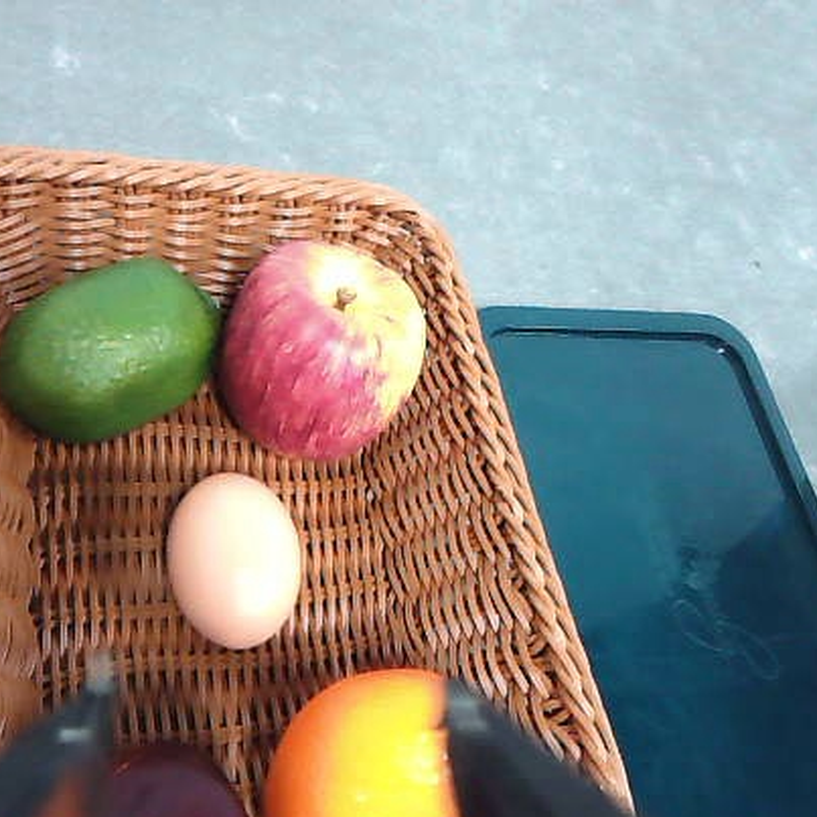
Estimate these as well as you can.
Q: Is the width of the green avocado-like fruit located at (x=112, y=349) larger than 10 centimeters?
A) No
B) Yes
A: A)
Q: Horizontally in the photo, is the path from the apple located at (x=325, y=333) to the basket located at (x=37, y=536) to the right or to the left?
A) left
B) right
A: A)
Q: Which horizontal direction in the frame leads the basket located at (x=37, y=536) to the egg located at (x=234, y=542)?
A) left
B) right
A: B)
Q: If the gripper fingers can only open to 7 centimeters, is the egg located at (x=234, y=542) narrow enough to fit between them?
A) No
B) Yes
A: B)
Q: As the camera sees it, how much left or right, up or down, and forward or back does the egg located at (x=234, y=542) need to travel to get to the green avocado-like fruit located at (x=112, y=349)?
A) right 3.9 centimeters, down 6.2 centimeters, forward 0.3 centimeters
B) left 3.9 centimeters, up 6.2 centimeters, forward 0.3 centimeters
C) left 3.9 centimeters, down 6.2 centimeters, forward 0.3 centimeters
D) right 3.9 centimeters, up 6.2 centimeters, forward 0.3 centimeters
A: B)
Q: Hey, can you tell me if the apple located at (x=325, y=333) is wider than 4 centimeters?
A) Yes
B) No
A: A)
